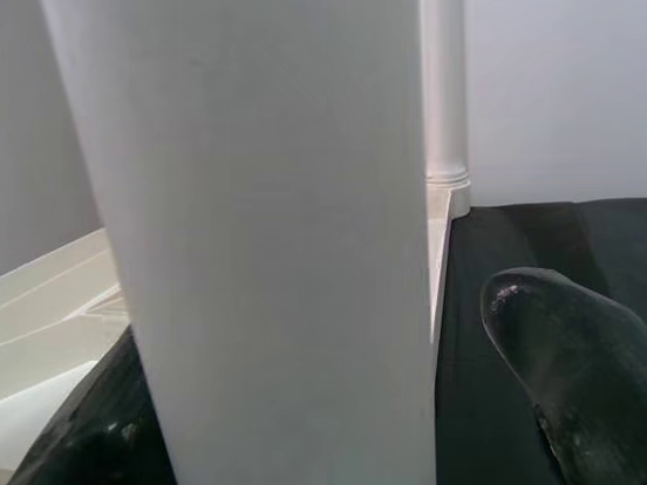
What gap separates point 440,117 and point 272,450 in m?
0.458

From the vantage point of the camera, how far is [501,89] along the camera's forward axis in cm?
47.2

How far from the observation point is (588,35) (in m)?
0.438

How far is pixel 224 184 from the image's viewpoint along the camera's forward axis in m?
0.050

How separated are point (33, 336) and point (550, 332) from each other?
298 mm

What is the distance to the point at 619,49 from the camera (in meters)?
0.434

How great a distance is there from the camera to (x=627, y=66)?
1.432 ft

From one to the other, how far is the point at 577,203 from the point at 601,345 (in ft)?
1.498

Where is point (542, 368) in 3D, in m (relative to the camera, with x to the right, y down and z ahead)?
(0.036, 0.021, 0.077)

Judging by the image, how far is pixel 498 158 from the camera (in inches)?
19.36

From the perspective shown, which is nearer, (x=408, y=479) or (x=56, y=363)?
(x=408, y=479)

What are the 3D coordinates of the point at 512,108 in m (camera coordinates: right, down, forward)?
(0.191, -0.136, 0.474)

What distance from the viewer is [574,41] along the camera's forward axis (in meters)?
0.442

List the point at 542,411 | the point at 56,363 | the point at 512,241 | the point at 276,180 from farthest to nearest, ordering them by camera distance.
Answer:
1. the point at 512,241
2. the point at 56,363
3. the point at 542,411
4. the point at 276,180

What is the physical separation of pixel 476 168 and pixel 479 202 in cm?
3.7

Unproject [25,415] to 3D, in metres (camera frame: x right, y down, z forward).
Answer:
(-0.148, 0.086, 0.235)

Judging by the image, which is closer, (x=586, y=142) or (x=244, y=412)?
(x=244, y=412)

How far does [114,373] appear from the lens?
0.213 ft

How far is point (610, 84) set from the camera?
0.445 meters

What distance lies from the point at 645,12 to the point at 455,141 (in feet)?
0.639

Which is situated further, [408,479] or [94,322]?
[94,322]

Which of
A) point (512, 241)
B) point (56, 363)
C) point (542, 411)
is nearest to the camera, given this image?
point (542, 411)

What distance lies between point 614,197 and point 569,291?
470mm
